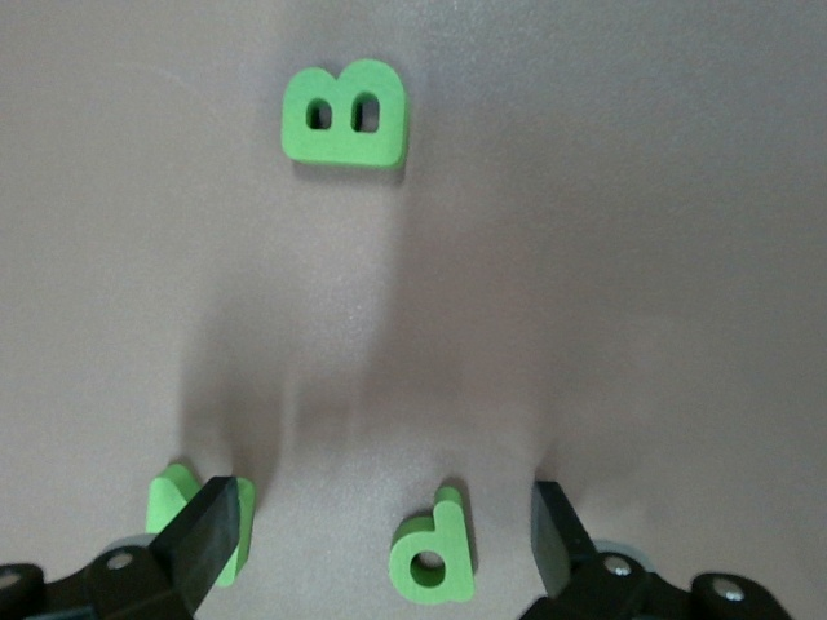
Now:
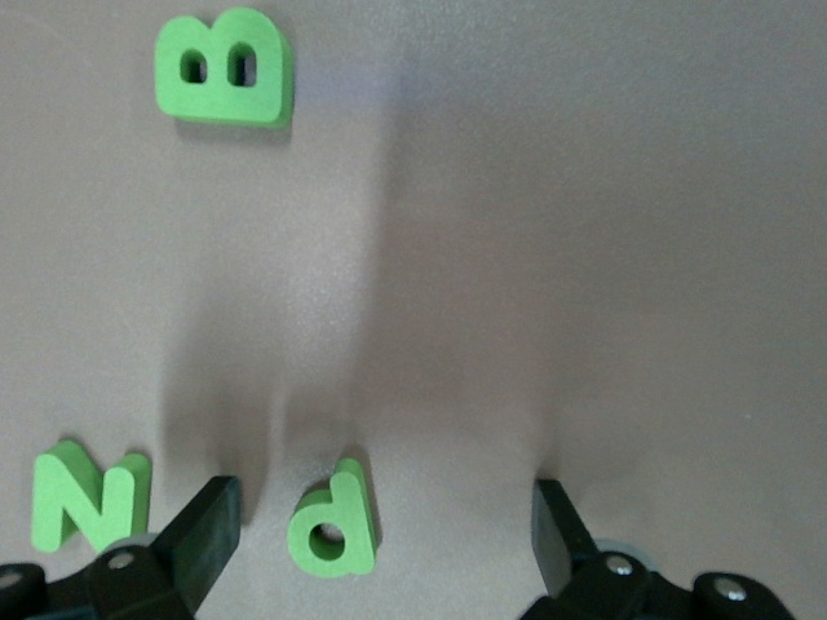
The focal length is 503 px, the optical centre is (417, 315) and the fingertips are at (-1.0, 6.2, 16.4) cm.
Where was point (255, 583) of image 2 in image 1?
[353, 609]
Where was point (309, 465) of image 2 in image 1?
[407, 493]
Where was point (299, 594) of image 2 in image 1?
out of view
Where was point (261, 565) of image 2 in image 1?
[362, 592]
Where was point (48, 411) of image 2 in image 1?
[159, 436]
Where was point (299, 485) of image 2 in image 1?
[396, 512]
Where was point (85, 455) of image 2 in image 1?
[194, 478]
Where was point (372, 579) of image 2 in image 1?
[468, 606]
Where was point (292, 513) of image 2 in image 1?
[393, 540]
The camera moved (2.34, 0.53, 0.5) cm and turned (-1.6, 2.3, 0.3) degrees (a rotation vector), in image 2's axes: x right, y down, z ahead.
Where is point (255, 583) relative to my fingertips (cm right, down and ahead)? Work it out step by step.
Match in image 1: (353, 609)
Lens distortion: small
With the camera's turn undone = (353, 609) rotated by (1.6, -2.3, -0.3) degrees = (335, 592)
Disparity in x = 335 - 255 = 80 px
Pixels from centre = 335 - 417 = -82 px
Depth = (focal length × move right - pixels from centre × move ahead) / disparity = (503 × 2.34 - (-82) × 0.5) / 80 = (1177.02 - (-41)) / 80 = 1218.02 / 80 = 15.2 cm
Right of the camera = (x - centre x) × depth / focal length = (255 - 417) × 15.2 / 503 = -4.9 cm
Down from the camera = (y - centre y) × depth / focal length = (583 - 315) × 15.2 / 503 = 8.1 cm
Offset = (right, down, depth) - fingertips = (-4.9, 8.1, 15.2) - (-1.0, 6.2, 16.4) = (-3.9, 1.9, -1.2) cm
Would closing now pinch that exact spot? maybe
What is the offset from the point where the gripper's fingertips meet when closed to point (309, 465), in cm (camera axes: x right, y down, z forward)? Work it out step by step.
Match in image 1: (407, 493)
Lens distortion: small
With the camera's turn undone = (407, 493) rotated by (1.6, -2.3, -0.3) degrees = (388, 478)
Disparity in x = 388 - 309 = 79 px
Pixels from centre = 388 - 417 = -29 px
Depth = (focal length × move right - pixels from centre × move ahead) / disparity = (503 × 2.34 - (-29) × 0.5) / 79 = (1177.02 - (-14.5)) / 79 = 1191.52 / 79 = 15.1 cm
Right of the camera = (x - centre x) × depth / focal length = (309 - 417) × 15.1 / 503 = -3.2 cm
Down from the camera = (y - centre y) × depth / focal length = (465 - 315) × 15.1 / 503 = 4.5 cm
Offset = (right, down, depth) - fingertips = (-3.2, 4.5, 15.1) - (-1.0, 6.2, 16.4) = (-2.2, -1.7, -1.3) cm
Would closing now pinch that exact spot? no
